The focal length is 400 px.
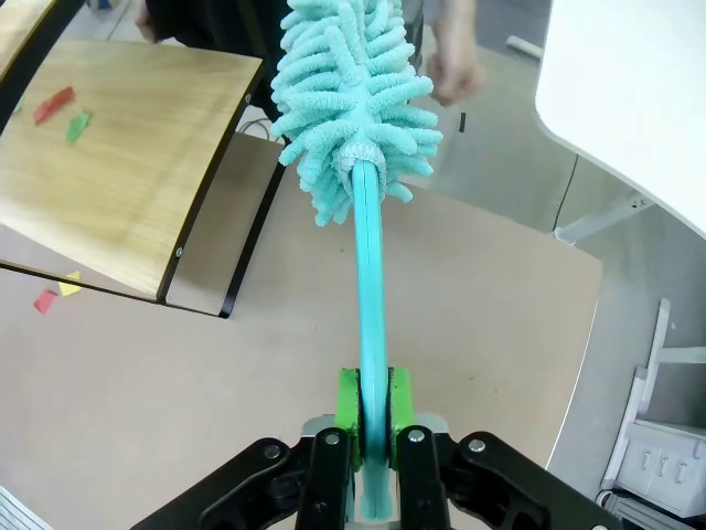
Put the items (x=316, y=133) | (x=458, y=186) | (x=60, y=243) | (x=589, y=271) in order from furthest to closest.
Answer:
(x=458, y=186) → (x=589, y=271) → (x=60, y=243) → (x=316, y=133)

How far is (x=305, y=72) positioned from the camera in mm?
152

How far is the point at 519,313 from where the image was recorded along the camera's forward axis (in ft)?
1.343

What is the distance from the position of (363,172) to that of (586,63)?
526mm

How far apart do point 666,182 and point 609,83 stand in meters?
0.161

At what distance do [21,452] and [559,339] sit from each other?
769 millimetres

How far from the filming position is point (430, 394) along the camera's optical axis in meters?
0.406

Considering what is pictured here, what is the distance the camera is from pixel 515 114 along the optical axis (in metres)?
1.303

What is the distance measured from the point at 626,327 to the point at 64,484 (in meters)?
1.596

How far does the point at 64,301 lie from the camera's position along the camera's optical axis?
0.460 m

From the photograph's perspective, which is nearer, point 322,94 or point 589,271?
point 322,94

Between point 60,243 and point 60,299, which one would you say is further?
point 60,299

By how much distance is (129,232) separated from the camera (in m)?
0.289

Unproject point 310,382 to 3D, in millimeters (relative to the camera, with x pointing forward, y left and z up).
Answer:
(420, 33, -114)

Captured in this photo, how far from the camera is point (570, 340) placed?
0.399 m

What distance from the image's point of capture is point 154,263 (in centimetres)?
28.3

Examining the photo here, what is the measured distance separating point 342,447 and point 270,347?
0.341 meters

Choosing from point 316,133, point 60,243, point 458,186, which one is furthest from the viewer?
point 458,186

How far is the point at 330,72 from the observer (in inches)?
5.94

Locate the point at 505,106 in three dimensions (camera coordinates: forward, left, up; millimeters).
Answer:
(1310, -605, 622)

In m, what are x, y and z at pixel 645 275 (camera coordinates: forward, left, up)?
(1.182, -1.119, 0.002)

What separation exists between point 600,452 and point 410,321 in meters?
1.218
